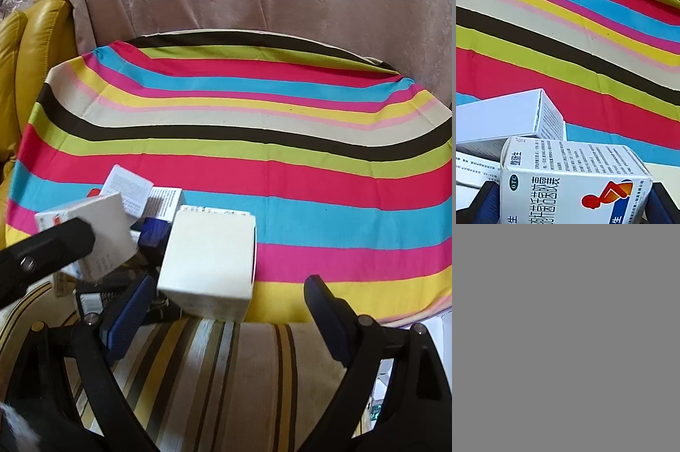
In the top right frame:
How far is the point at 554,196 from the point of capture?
0.10 m

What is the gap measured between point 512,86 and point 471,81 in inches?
1.84

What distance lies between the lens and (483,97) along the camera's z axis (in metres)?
0.25

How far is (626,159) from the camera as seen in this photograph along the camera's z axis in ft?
0.37

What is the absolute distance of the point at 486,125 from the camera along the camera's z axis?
16.2 centimetres

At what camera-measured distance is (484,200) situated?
3.66 inches

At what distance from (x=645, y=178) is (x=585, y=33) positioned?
37.6 cm

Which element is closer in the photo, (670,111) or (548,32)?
(548,32)

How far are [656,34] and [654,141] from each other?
338 mm

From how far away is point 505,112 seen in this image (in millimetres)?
163

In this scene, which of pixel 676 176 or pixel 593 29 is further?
pixel 593 29

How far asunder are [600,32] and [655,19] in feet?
0.74

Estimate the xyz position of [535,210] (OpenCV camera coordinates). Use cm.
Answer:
(-1.4, 4.1, 10.1)

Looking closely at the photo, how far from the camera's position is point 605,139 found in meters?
0.30

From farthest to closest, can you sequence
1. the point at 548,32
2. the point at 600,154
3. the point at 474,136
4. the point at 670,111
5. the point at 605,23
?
the point at 605,23 → the point at 670,111 → the point at 548,32 → the point at 474,136 → the point at 600,154

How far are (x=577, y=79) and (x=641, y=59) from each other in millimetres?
212

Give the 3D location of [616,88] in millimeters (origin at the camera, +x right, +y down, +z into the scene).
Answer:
(72, -36, 383)

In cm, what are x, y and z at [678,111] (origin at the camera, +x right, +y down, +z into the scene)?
(20.5, -0.1, 45.2)

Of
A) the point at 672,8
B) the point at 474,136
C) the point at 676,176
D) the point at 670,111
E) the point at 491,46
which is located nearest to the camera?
the point at 474,136

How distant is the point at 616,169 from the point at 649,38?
53.2cm

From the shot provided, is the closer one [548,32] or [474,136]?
[474,136]

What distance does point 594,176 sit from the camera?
99 mm

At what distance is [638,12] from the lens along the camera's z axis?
1.929 ft
